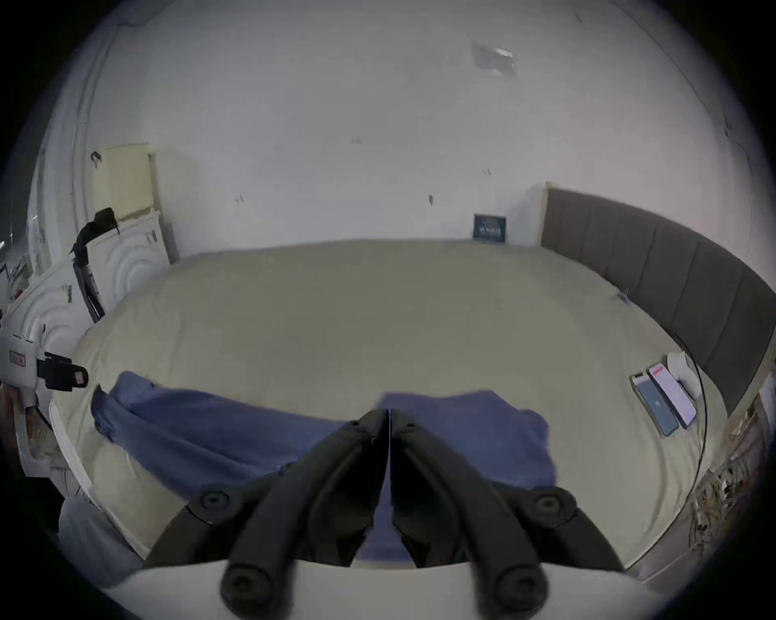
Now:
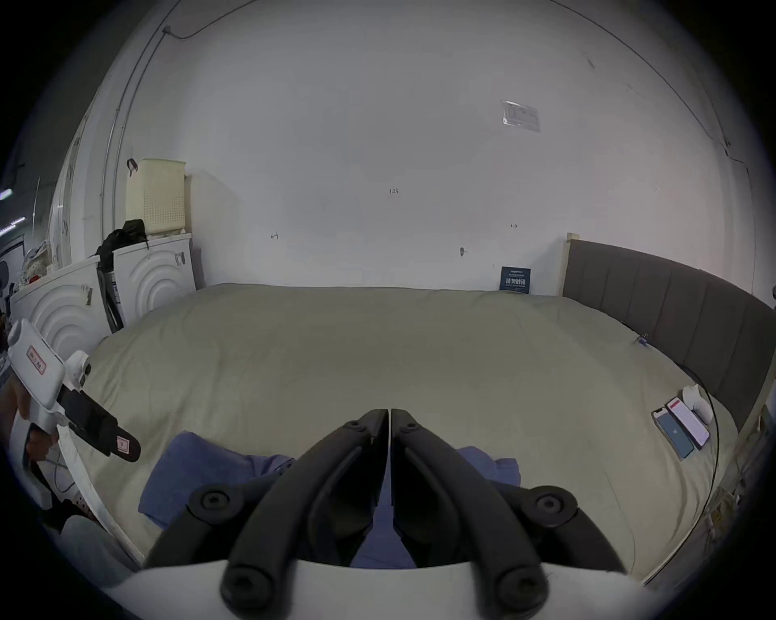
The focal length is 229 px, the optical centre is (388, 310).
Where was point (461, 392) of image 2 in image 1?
[403, 340]
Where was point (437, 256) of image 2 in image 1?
[405, 205]
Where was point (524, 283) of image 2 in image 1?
[499, 232]
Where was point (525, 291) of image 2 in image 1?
[501, 240]
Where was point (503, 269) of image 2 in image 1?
[476, 217]
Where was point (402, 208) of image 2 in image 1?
[366, 159]
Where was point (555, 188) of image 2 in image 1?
[532, 135]
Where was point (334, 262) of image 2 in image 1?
[300, 219]
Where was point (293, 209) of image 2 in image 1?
[256, 171]
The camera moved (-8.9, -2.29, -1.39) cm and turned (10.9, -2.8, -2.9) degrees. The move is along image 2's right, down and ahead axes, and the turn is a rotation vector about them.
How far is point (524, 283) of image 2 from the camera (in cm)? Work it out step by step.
In image 1: (499, 232)
Lens distortion: too large to triangulate
Depth by eye ≈ 106.7 cm
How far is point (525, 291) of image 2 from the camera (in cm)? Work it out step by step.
In image 1: (501, 240)
Lens distortion: too large to triangulate
Depth by eye ≈ 107.7 cm
